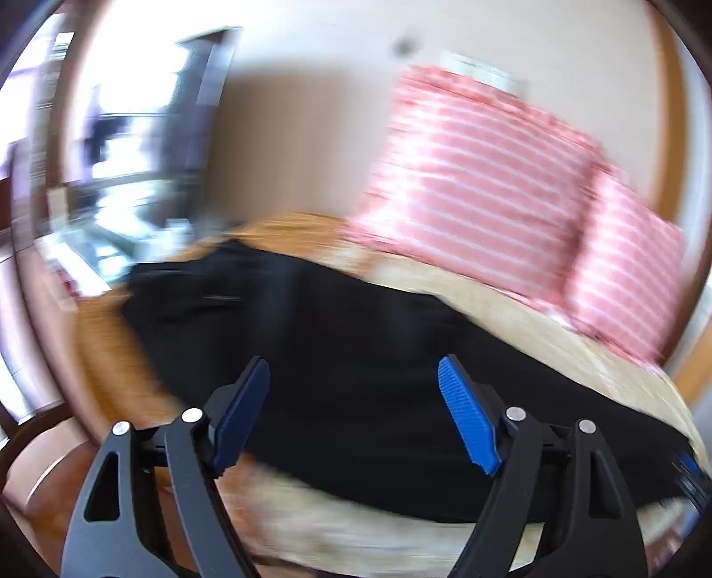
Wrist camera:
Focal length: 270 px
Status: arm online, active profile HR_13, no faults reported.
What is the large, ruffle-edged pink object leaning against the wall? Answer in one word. Pillow
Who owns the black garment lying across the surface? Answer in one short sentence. I can't tell who owns it from the photo.
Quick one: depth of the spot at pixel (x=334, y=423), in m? about 0.170 metres
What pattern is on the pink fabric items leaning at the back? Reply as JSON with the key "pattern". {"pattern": "stripes"}
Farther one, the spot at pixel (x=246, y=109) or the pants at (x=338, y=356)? the spot at pixel (x=246, y=109)
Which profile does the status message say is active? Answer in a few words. Profile HR_13
